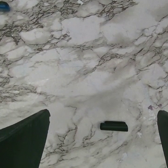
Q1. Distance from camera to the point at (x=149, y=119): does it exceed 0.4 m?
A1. no

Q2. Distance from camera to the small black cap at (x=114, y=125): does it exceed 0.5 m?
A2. no

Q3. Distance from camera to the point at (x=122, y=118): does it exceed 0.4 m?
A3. no

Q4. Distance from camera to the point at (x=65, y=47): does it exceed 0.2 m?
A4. yes

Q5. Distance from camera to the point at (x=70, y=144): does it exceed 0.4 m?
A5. no

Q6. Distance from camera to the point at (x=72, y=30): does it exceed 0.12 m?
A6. yes

